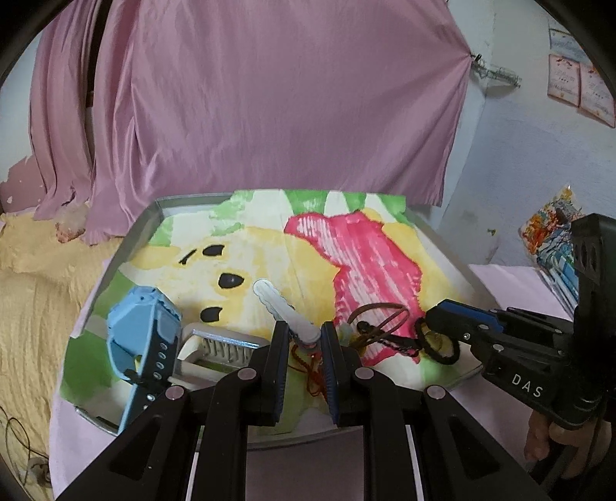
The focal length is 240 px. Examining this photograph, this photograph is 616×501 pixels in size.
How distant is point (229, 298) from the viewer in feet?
0.612

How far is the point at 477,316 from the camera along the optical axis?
0.137m

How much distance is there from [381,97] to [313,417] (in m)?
1.012

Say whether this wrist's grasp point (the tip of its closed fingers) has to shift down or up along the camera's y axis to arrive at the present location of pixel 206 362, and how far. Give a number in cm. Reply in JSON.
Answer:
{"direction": "down", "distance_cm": 2.7}

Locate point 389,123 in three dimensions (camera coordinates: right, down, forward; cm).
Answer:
(34.4, -59.1, 78.7)

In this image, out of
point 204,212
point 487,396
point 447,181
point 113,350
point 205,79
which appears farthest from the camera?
point 447,181

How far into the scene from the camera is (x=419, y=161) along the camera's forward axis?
0.905 meters

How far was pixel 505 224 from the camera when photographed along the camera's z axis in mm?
845

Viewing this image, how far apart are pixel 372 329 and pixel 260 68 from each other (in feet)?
2.828

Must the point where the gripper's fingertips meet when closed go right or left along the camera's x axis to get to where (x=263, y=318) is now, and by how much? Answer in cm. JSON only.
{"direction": "left", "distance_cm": 3.1}

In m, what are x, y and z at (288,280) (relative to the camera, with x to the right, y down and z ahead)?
(-0.015, 0.010, 0.214)

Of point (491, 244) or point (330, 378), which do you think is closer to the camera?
point (330, 378)

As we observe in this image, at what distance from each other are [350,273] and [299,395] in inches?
5.37

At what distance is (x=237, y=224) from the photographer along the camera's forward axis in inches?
10.16

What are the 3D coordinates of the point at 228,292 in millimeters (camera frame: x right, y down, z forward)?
(-64, 20, 191)

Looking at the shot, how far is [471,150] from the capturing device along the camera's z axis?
3.196 feet

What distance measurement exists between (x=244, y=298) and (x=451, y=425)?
0.556 ft

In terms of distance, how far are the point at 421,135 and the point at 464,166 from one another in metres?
0.480

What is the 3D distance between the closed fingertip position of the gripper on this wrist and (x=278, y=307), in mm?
20

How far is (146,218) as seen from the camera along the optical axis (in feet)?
0.709

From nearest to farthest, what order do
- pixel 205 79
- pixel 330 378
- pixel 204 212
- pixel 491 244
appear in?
pixel 330 378, pixel 204 212, pixel 205 79, pixel 491 244

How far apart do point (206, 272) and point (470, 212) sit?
1377 millimetres

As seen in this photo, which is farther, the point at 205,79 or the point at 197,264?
the point at 205,79

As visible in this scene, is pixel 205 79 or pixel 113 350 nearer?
pixel 113 350

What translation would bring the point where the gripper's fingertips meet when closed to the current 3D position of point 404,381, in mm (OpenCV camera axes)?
(75, 49, 21)

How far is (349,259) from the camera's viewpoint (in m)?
0.253

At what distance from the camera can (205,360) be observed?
0.139 metres
